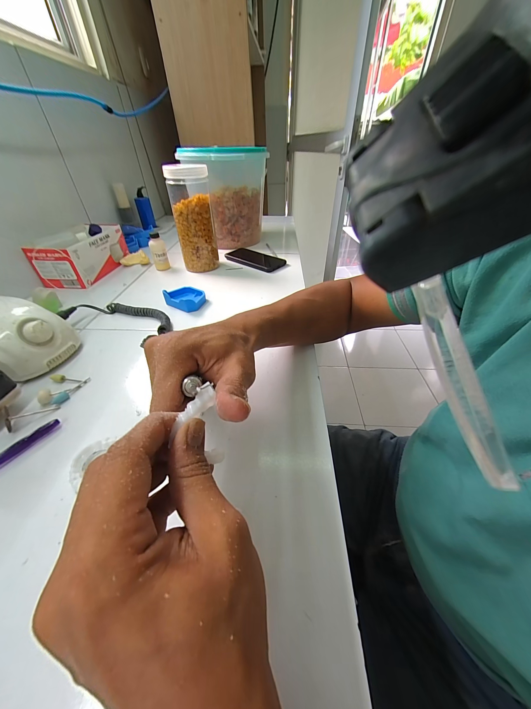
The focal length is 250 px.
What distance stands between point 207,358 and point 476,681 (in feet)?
1.44

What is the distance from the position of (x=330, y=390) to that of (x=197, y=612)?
1268mm

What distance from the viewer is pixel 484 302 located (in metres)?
0.24

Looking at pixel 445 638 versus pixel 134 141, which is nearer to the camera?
pixel 445 638

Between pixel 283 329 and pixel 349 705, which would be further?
pixel 283 329

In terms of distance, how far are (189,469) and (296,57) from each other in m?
2.41

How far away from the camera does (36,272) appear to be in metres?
0.54

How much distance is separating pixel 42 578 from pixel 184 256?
58.6 cm

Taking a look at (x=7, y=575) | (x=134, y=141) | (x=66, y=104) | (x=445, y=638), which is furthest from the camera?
(x=134, y=141)

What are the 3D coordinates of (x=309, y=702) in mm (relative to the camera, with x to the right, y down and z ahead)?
(25, 201, 142)

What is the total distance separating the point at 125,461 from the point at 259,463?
6.05 inches

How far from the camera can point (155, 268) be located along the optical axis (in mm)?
635

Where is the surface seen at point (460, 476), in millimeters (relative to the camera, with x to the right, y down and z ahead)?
(213, 134, 268)

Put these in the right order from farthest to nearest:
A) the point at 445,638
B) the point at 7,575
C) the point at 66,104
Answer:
the point at 66,104
the point at 445,638
the point at 7,575

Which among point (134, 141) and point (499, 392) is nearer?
point (499, 392)

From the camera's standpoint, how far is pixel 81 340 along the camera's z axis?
1.319 feet

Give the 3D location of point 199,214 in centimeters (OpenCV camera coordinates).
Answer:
(-14.4, -30.5, 53.6)

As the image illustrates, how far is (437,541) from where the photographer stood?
0.27 m

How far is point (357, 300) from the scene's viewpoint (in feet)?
1.17

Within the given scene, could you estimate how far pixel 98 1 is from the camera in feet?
2.32

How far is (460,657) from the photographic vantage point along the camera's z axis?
275mm

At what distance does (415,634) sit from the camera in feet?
1.00

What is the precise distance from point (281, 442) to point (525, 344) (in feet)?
0.75
